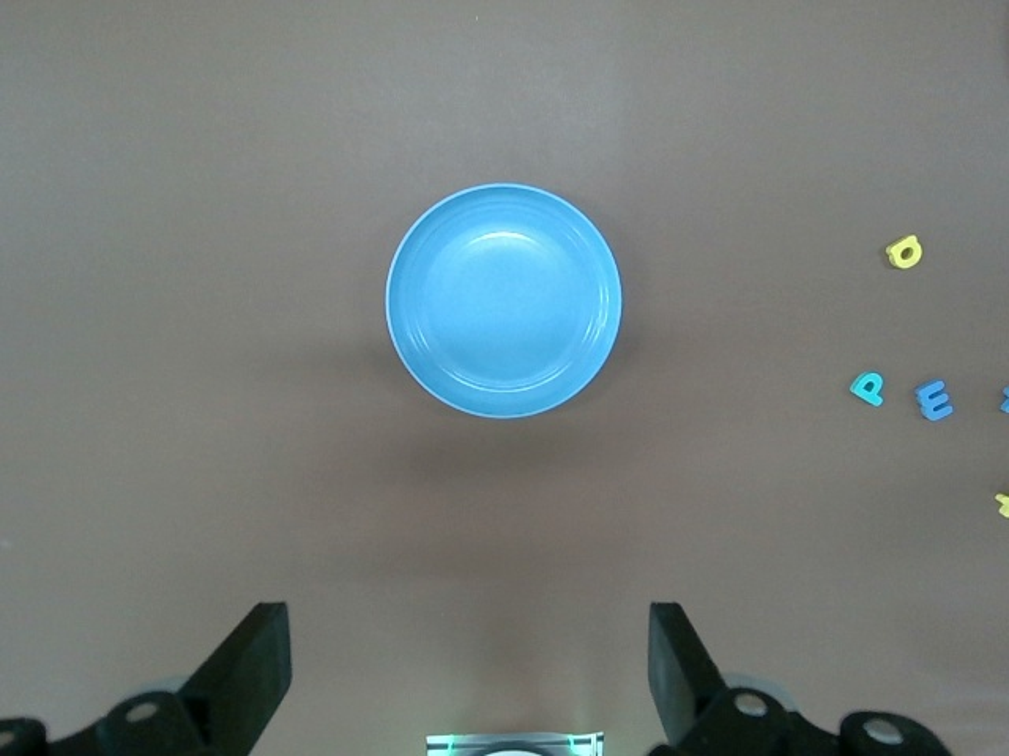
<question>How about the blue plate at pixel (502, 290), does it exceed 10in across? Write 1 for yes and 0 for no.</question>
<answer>0</answer>
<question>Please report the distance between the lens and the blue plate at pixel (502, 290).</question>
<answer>approximately 52.6cm</answer>
